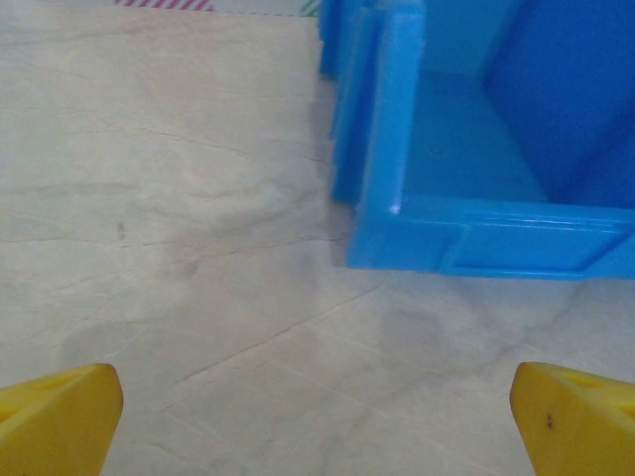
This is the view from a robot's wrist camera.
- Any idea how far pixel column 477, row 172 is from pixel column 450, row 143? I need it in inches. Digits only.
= 1.2
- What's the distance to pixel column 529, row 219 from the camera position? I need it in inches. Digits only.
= 5.8
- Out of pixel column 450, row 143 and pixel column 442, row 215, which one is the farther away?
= pixel column 450, row 143
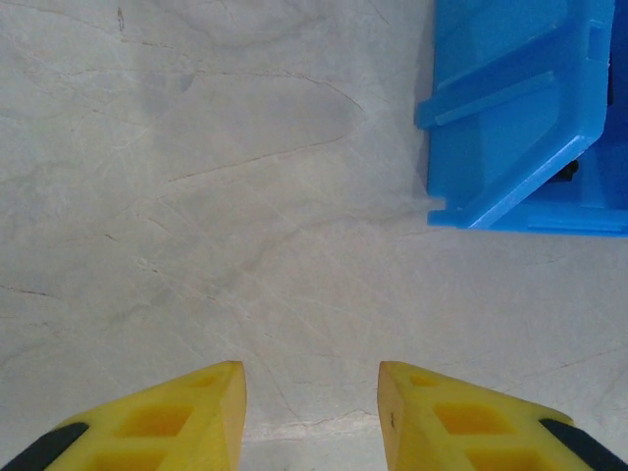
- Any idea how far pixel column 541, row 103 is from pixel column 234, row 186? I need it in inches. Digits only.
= 5.7
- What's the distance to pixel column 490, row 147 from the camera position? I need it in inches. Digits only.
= 6.9
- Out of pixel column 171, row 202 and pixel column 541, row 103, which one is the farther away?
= pixel column 171, row 202
